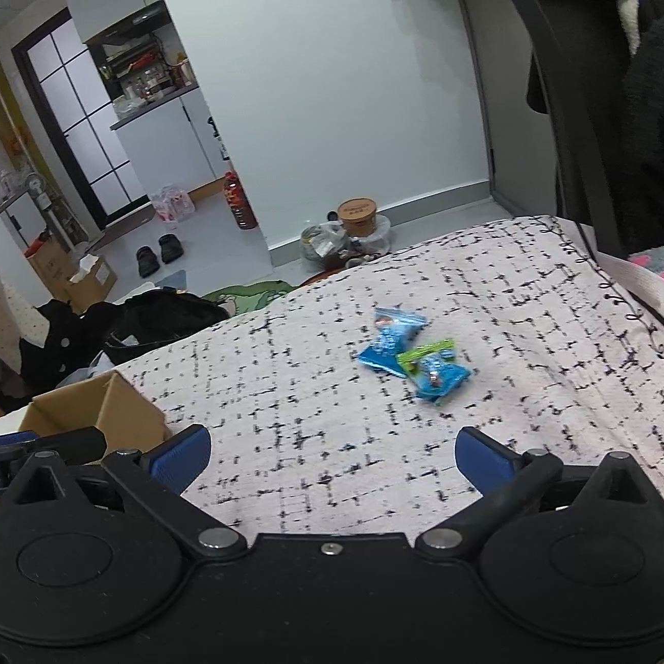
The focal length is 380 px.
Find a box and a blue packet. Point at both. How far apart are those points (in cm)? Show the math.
Box: pixel (72, 411), depth ≈ 33.6 cm
Blue packet: pixel (396, 326), depth ≈ 33.0 cm
Gap in the image plane ≈ 34.7 cm
Depth gap = 33.6 − 33.0 = 0.6 cm
Straight-line distance = √(gap in the image plane² + depth gap²) = √(34.7² + 0.6²) = 34.7 cm
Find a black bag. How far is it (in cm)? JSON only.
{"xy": [155, 319], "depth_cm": 107.0}
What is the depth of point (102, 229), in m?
2.725
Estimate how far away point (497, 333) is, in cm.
29.6
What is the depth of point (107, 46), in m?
1.786
